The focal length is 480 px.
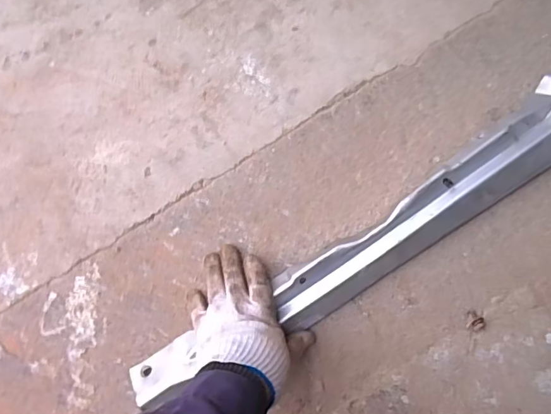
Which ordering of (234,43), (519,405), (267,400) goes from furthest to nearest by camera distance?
(234,43) > (519,405) > (267,400)

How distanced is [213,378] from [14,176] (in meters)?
0.441

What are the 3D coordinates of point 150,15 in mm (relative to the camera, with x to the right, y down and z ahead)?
(-184, -284, 710)

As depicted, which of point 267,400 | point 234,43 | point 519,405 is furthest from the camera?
point 234,43

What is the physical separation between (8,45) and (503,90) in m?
0.718

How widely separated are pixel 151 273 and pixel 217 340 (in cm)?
14.3

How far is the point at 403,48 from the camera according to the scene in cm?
61.4

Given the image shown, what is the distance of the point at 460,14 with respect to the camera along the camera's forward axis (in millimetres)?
605

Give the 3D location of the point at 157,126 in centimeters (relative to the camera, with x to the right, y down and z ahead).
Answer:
(-16.2, -11.2, 66.8)

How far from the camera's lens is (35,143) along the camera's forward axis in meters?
0.698

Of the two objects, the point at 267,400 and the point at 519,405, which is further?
the point at 519,405

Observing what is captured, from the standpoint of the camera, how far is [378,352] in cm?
60.4

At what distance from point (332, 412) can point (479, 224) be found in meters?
0.298

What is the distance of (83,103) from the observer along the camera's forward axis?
2.280ft

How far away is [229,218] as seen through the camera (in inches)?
24.52

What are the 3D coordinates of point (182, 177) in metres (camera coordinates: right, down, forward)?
(-0.121, -0.040, 0.640)

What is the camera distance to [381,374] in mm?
602

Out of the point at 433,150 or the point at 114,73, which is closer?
the point at 433,150

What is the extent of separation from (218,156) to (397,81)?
0.252 m

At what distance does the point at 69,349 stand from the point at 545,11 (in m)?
0.744

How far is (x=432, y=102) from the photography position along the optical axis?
60.6 cm

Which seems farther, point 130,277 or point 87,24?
point 87,24

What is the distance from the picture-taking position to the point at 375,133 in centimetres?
61.0
